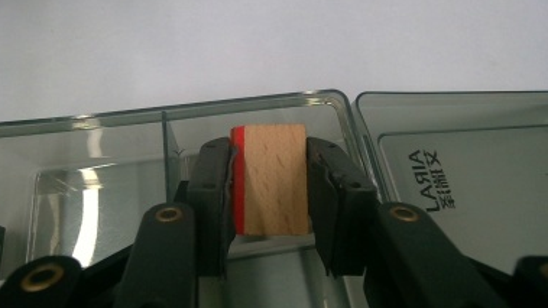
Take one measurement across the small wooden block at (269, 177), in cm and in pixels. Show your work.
Real span ≈ 2.9 cm
Edge pixels: (269, 124), (271, 234)
Span in pixels = sqrt((271 - 269)^2 + (234 - 124)^2) = 110 px
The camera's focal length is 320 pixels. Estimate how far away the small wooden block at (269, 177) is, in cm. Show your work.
Distance = focal length * real span / span in pixels = 320 * 2.9 / 110 = 8.4 cm
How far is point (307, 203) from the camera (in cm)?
8.4
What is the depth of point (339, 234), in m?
0.07
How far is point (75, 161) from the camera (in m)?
0.14
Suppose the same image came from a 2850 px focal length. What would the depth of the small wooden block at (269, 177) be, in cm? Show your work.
Distance = focal length * real span / span in pixels = 2850 * 2.9 / 110 = 75.1 cm
